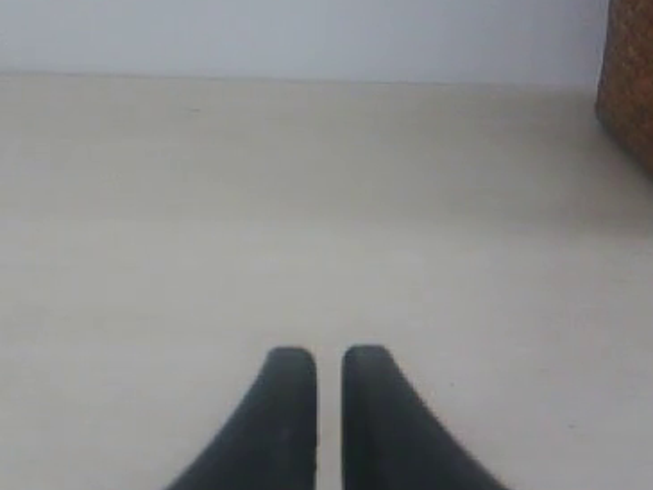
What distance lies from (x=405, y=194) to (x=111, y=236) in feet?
0.577

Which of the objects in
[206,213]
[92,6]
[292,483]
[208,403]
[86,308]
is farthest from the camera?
[92,6]

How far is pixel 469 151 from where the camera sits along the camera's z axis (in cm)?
58.5

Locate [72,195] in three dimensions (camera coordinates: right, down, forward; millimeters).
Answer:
(-151, -29, 524)

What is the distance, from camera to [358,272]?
470 millimetres

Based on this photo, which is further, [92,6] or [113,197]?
[92,6]

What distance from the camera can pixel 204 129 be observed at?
1.969 feet

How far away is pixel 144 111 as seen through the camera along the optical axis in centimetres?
62.1

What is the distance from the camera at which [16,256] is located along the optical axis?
0.472m

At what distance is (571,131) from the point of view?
614mm

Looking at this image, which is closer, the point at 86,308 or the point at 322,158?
the point at 86,308

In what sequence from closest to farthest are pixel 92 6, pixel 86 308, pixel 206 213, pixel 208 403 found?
1. pixel 208 403
2. pixel 86 308
3. pixel 206 213
4. pixel 92 6

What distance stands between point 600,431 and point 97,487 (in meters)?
0.209

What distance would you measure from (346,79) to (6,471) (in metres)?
0.396

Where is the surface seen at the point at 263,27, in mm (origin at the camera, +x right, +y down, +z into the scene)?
(-45, -158, 633)

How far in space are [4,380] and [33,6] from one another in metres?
0.335

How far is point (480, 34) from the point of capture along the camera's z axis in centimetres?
63.0

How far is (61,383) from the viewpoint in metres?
0.395

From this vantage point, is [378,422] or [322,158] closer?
[378,422]

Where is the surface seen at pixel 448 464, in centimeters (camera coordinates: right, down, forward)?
(1.1, 2.0, 8.2)

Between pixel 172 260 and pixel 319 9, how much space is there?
0.244m

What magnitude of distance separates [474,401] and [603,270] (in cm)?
13.1

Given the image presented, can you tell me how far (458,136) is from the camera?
602mm
